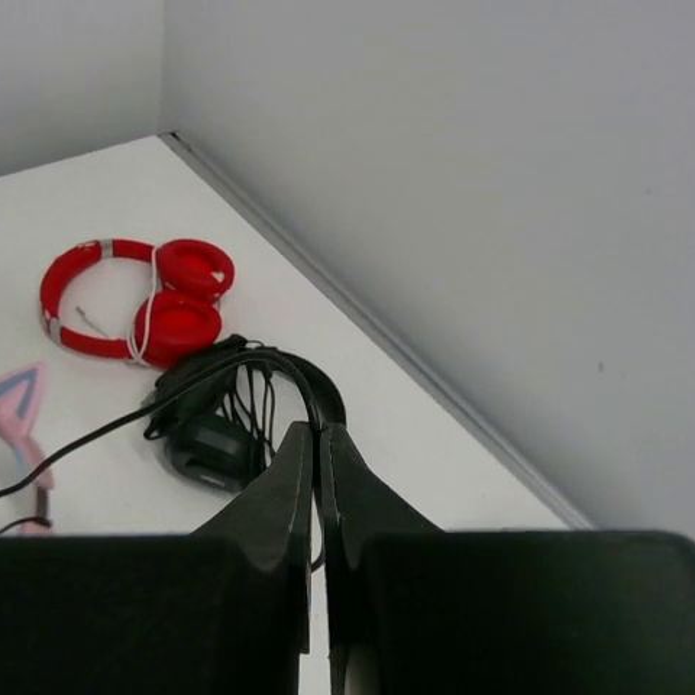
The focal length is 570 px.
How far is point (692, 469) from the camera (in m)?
0.55
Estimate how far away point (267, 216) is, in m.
0.81
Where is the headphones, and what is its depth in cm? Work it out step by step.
Position in the image: (177, 322)
Endpoints: (42, 279), (216, 310)
Size in pixels = √((216 − 42)² + (310 − 279)²) = 177 px
Real size ≈ 18.2 cm
Depth = focal length × real size / size in pixels = 570 × 18.2 / 177 = 58.6 cm
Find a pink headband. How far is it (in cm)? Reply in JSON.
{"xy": [3, 406], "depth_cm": 35.7}
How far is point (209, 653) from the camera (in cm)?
3.1
